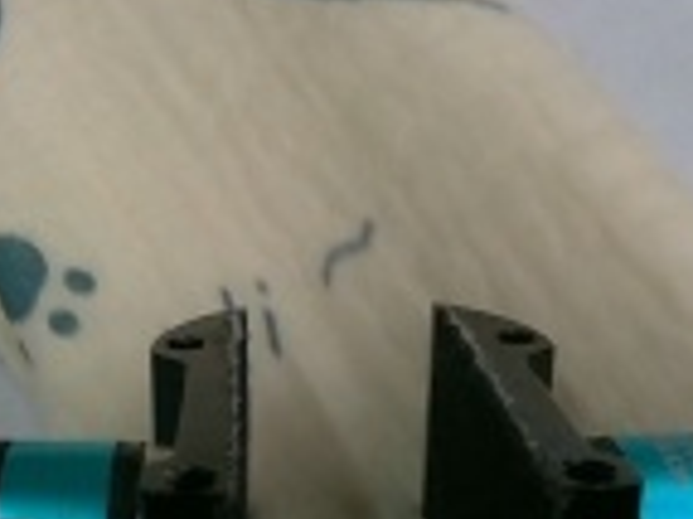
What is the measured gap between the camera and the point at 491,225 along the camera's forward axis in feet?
0.376

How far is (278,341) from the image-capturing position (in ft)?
0.365

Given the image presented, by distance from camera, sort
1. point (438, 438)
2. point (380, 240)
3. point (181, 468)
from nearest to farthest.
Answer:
point (181, 468), point (438, 438), point (380, 240)

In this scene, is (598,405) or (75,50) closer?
(598,405)

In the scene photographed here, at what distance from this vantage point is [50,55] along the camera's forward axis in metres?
0.144

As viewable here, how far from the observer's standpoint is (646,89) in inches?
5.50

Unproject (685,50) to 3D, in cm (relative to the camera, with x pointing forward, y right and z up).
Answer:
(14.3, 4.3, 2.6)

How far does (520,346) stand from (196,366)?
2.8 cm

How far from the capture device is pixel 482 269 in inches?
4.43

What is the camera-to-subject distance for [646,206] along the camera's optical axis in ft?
0.381

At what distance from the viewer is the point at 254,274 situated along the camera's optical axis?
0.127 meters

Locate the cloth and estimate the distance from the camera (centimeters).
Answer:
(346, 94), 13.9 centimeters

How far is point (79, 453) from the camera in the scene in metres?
0.080

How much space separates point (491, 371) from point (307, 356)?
0.025m

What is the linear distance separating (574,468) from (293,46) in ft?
0.274

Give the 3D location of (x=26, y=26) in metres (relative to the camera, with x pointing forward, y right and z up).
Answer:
(0.147, -0.045, 0.032)

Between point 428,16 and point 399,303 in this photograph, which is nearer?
point 399,303

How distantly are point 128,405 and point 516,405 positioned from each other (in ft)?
0.132
